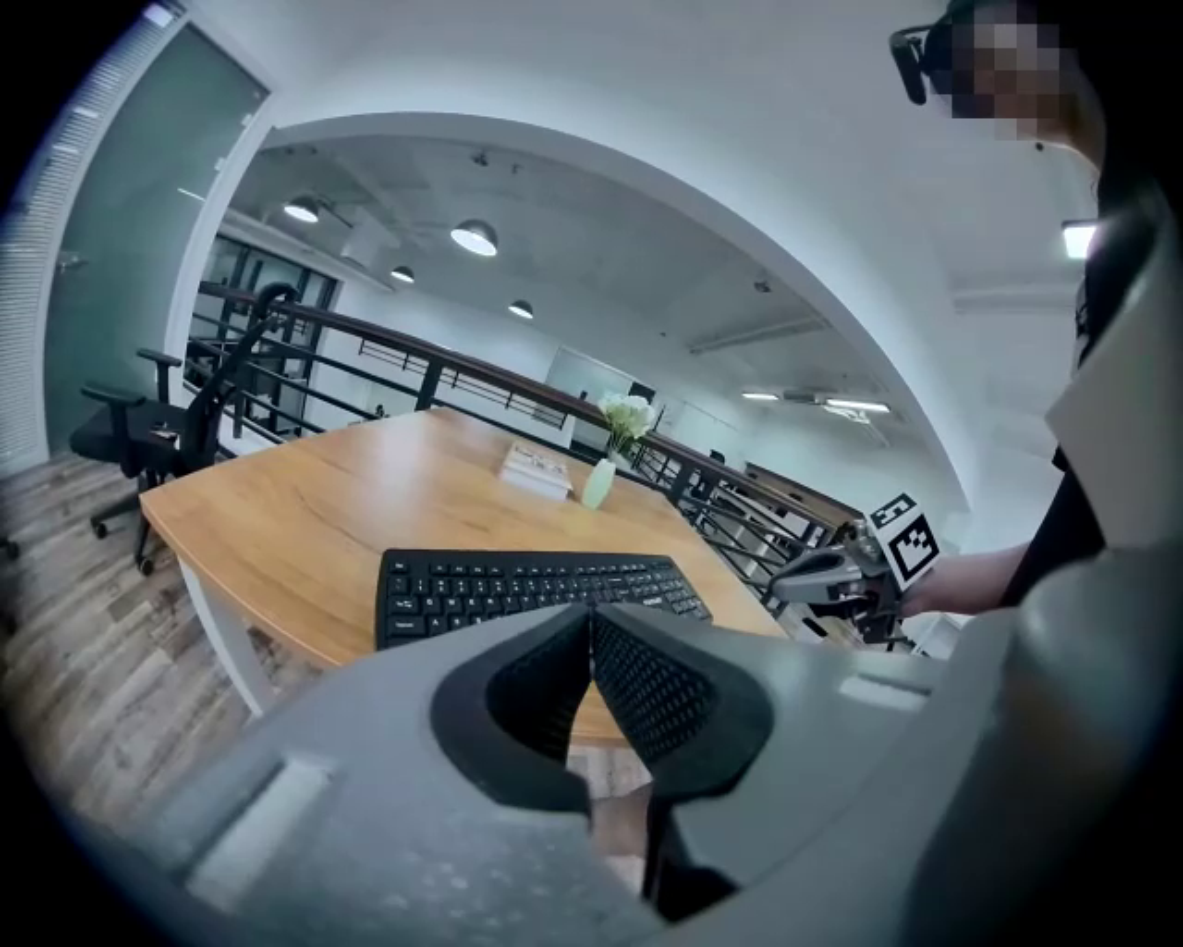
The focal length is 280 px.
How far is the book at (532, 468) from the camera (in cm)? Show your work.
Physical size ≈ 17.0 cm
Edge pixels: (507, 458), (571, 484)
Apparent size = √((571 - 507)² + (484 - 458)²) = 69 px
Depth = focal length × physical size / apparent size = 280 × 17.0 / 69 = 69.0 cm
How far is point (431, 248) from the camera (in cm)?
423.7
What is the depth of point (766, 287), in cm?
235.3
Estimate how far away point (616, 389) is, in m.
6.521
